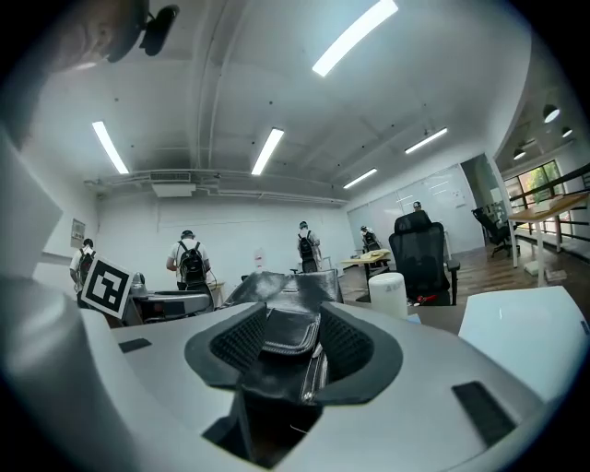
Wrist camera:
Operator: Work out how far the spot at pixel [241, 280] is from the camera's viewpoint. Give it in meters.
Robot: About 3.198 m from the camera.
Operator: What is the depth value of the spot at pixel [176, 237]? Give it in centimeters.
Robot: 274.3 cm or so.
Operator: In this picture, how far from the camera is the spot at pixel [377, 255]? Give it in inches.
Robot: Close to 77.4 in.
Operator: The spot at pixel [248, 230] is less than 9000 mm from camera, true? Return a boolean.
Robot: true
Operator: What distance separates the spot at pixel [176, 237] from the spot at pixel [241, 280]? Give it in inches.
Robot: Just about 74.1 in.
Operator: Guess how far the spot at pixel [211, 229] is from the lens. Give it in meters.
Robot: Maybe 3.205 m.
